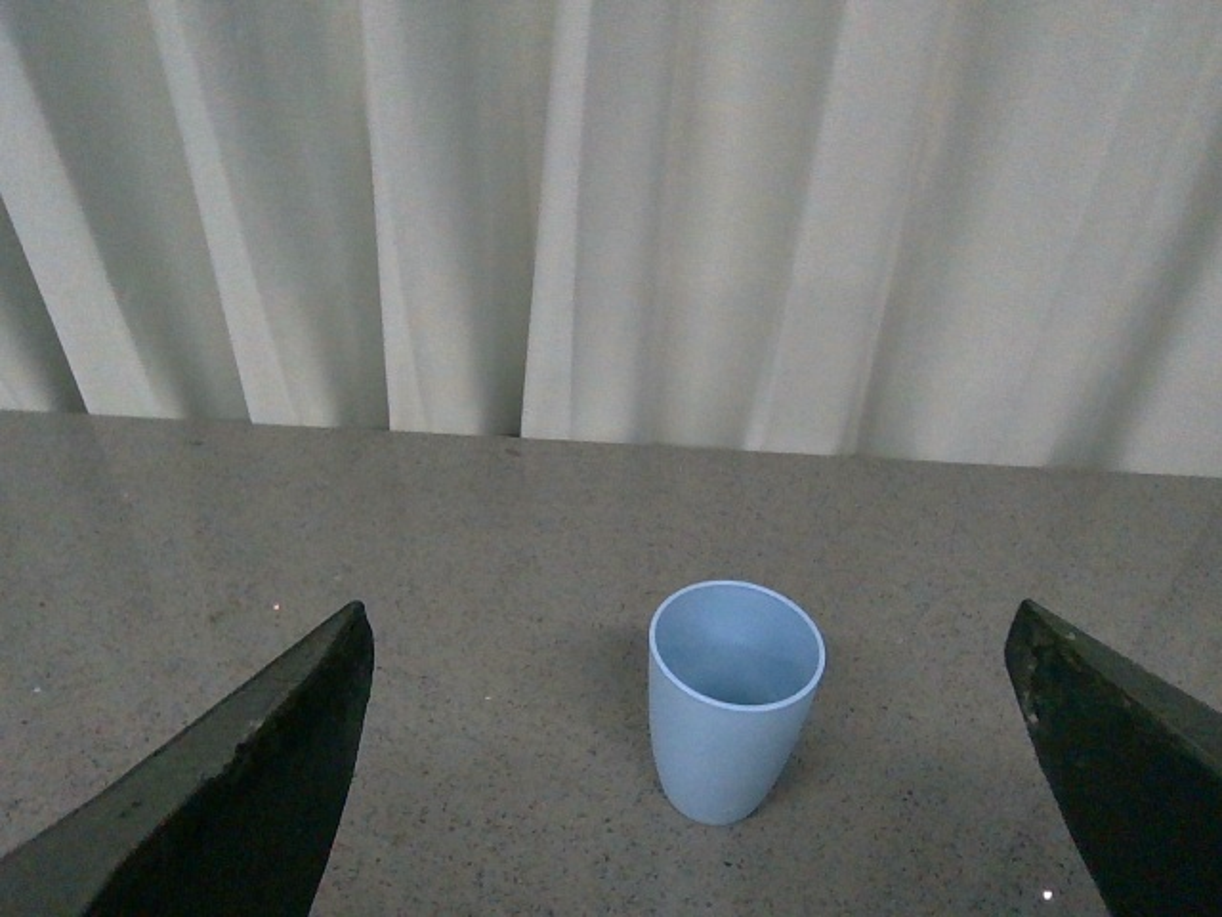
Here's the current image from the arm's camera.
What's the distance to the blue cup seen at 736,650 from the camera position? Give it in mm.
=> 395 millimeters or so.
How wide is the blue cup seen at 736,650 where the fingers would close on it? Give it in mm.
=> About 71 millimeters across.
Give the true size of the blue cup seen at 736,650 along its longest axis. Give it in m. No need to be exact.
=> 0.11 meters, roughly.
